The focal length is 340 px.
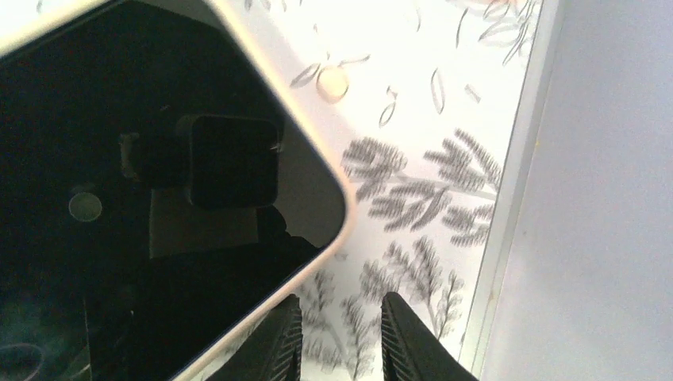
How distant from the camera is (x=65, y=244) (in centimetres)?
7.5

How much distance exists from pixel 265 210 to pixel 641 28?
0.15 metres

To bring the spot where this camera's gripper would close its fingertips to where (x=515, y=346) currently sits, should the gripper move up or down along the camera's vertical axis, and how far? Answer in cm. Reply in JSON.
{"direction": "down", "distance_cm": 2.5}

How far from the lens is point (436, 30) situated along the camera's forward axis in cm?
10.5

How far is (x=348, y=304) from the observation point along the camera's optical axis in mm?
103

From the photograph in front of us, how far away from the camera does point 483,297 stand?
0.12m

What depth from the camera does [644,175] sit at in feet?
0.40

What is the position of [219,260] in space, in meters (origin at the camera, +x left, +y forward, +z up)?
(0.030, 0.086, -0.017)

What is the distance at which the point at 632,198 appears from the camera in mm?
123

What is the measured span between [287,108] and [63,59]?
1.92 inches

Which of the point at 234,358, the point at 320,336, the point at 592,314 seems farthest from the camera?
the point at 592,314

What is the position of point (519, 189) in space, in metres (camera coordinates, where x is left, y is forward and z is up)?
(-0.066, 0.123, 0.002)

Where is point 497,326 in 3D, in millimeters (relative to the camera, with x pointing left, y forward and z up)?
(-59, 126, -49)

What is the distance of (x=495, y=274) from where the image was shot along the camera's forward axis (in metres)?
0.12

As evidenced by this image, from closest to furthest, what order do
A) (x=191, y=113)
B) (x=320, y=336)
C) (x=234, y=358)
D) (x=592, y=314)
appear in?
(x=234, y=358)
(x=191, y=113)
(x=320, y=336)
(x=592, y=314)

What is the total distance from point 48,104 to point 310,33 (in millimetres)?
63

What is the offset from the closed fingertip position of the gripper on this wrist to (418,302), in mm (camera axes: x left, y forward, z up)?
(-25, 16, -2)

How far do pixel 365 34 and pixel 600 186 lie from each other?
0.352ft

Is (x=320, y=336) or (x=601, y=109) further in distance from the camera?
(x=601, y=109)

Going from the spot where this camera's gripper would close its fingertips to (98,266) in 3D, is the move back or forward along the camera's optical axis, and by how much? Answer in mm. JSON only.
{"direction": "back", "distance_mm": 19}

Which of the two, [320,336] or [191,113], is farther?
[320,336]

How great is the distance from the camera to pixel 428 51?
0.10 m

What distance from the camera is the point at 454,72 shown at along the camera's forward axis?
10.9cm

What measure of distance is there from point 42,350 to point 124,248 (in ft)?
0.10

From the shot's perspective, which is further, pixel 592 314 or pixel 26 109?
pixel 592 314

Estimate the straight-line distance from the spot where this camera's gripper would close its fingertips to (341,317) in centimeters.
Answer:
0.9

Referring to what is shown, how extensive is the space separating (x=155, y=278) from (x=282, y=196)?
0.118ft
